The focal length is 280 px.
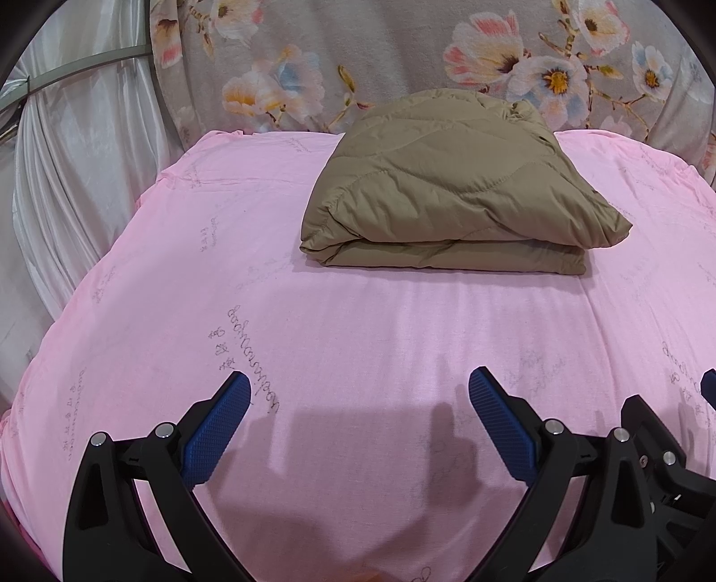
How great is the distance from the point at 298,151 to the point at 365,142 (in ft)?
0.968

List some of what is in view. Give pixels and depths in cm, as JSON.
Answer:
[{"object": "floral fabric", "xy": [403, 58], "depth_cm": 40.0}, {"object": "pink sheet", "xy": [358, 323], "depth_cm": 17.8}]

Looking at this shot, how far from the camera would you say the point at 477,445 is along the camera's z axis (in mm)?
107

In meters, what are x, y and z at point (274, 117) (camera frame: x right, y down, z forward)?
(-0.204, -0.423, 0.555)

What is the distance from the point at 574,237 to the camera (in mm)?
141

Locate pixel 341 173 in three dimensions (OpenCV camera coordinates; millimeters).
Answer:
(-13, -92, 204)

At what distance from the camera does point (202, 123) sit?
562 mm

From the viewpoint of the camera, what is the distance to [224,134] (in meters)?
0.568

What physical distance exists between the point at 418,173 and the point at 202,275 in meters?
0.230

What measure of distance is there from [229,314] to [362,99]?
53.0 cm

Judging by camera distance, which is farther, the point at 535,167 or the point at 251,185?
the point at 251,185

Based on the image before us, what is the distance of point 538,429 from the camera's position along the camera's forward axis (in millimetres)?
64

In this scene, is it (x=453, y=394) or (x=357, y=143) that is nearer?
(x=453, y=394)

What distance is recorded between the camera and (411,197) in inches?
6.83

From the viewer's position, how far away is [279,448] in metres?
0.123

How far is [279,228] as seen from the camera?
0.974ft

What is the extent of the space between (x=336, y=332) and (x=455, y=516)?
0.129m

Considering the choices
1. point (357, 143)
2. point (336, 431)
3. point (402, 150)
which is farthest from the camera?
point (357, 143)
